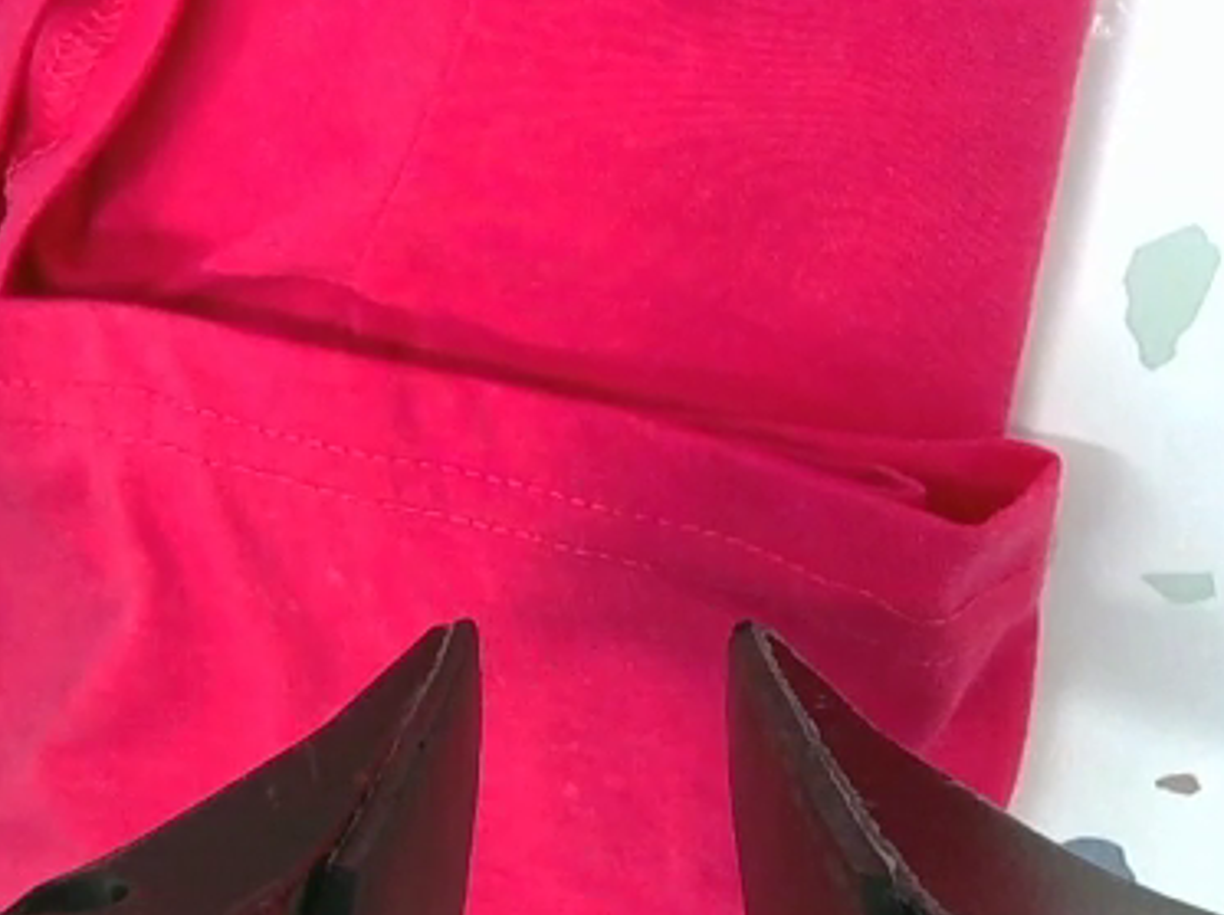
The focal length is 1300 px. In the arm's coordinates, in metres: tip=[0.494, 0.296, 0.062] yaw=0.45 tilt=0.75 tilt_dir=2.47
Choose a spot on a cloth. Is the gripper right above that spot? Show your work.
Cloth: at (434, 159)
Going straight down, the gripper lands at: (665, 600)
Error right in the image ≈ -0.031 m
Error up in the image ≈ 0.056 m
Image right, in the arm's axes = (cos(yaw), sin(yaw)) = (cos(0.45), sin(0.45)) = (0.900, 0.435)
Image up, in the arm's axes = (-sin(yaw), cos(yaw)) = (-0.435, 0.900)
Move = error right · image right + error up · image up = -0.031 · (0.900, 0.435) + 0.056 · (-0.435, 0.900) = (-0.052, 0.037) m
New position = tip + move = (0.494, 0.296) + (-0.052, 0.037) = (0.442, 0.333) m
Length of the move = √((-0.052)² + 0.037²) = 0.064 m
Lined up (within 0.02 m)? 0.064 ≥ 0.02, so no
